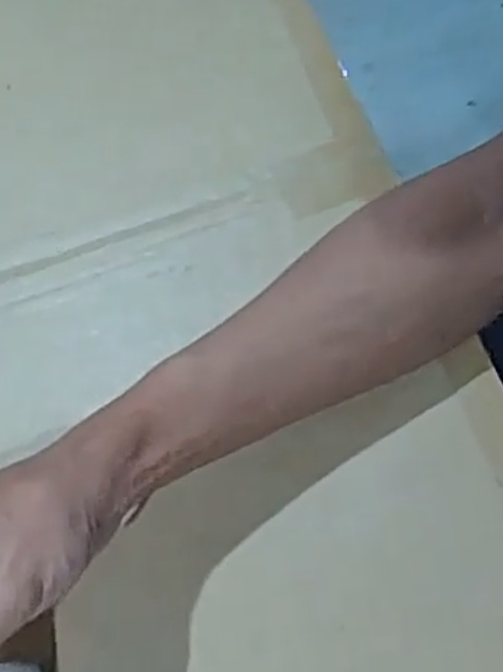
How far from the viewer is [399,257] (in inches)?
15.88

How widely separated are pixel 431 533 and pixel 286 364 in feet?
0.393

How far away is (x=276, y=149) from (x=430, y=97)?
0.966 meters

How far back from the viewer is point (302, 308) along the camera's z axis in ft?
1.320

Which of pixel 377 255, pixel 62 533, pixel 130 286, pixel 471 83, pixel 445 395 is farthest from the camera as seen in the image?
pixel 471 83

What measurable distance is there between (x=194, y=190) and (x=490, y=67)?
1.058m

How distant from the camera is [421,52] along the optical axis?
1446 mm

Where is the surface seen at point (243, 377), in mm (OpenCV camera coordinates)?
(-3, 18, 394)

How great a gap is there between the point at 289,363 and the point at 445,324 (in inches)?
3.30

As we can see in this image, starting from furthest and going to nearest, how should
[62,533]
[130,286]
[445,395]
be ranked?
[130,286], [445,395], [62,533]

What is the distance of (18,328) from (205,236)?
0.405 feet

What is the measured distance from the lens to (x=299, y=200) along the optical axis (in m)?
0.509

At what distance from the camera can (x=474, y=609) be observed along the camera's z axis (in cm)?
42.4

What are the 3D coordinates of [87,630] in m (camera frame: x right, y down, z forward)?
(-0.076, 0.137, 0.426)

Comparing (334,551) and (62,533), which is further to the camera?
(334,551)

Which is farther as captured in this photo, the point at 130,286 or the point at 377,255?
the point at 130,286

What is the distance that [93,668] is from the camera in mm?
421

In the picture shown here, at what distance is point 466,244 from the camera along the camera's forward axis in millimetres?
408

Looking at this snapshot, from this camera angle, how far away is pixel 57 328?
512mm

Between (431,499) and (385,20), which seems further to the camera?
(385,20)

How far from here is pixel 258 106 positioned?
21.25 inches

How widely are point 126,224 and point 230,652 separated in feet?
0.807

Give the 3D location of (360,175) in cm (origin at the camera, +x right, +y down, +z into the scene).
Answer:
(6.8, -10.0, 51.3)
